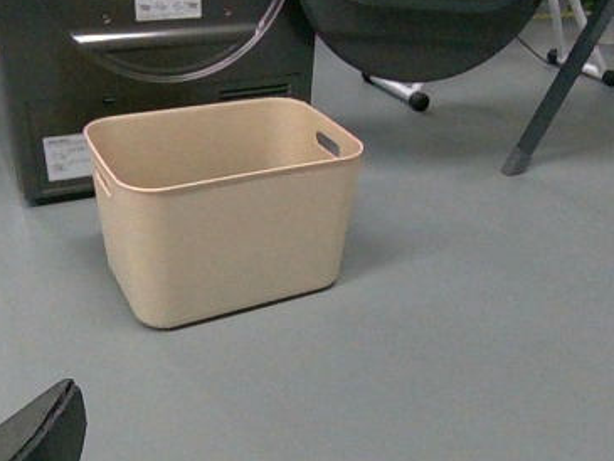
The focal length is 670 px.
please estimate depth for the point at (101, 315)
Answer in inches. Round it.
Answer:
It's 39 in away.
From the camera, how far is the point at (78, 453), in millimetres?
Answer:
I'd say 98 mm.
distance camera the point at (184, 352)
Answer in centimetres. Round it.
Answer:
Somewhere near 93 cm.
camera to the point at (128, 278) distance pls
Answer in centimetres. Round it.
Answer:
The point at (128, 278) sits about 95 cm away.
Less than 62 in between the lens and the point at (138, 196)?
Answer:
yep
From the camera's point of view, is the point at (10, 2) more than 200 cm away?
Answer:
nope
